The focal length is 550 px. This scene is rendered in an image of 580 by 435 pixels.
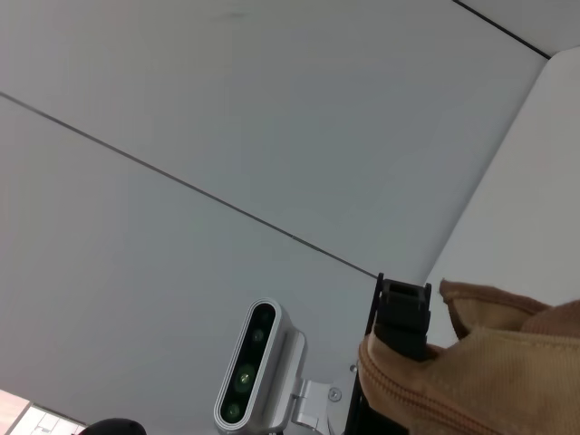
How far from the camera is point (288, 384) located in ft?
1.311

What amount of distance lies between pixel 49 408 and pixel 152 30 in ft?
1.819

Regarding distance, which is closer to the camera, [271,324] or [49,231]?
[271,324]

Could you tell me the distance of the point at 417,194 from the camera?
819mm

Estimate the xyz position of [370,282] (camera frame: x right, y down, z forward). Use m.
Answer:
(0.112, 0.096, 0.831)

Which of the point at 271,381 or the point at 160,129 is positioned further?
the point at 160,129

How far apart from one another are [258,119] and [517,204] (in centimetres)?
36.2

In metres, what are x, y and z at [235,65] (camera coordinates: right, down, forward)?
(-0.084, -0.212, 0.762)

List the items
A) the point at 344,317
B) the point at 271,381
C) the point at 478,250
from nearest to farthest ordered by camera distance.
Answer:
1. the point at 271,381
2. the point at 478,250
3. the point at 344,317

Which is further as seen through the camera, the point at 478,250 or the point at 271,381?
the point at 478,250

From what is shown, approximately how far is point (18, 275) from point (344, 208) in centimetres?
46.8

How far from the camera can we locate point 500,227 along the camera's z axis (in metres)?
0.702

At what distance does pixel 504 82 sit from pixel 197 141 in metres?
0.454

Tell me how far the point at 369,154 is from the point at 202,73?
0.262 meters

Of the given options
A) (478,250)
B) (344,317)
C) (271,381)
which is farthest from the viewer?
(344,317)

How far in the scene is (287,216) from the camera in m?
0.802

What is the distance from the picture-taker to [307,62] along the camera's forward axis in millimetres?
773

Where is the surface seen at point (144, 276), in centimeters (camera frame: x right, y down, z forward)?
(-21.7, 8.3, 79.0)

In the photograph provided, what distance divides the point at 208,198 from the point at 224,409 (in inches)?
17.43

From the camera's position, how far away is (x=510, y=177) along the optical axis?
73.9cm

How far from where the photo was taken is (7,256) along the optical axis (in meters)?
0.762

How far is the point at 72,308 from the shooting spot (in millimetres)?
784

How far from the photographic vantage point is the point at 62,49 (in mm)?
733
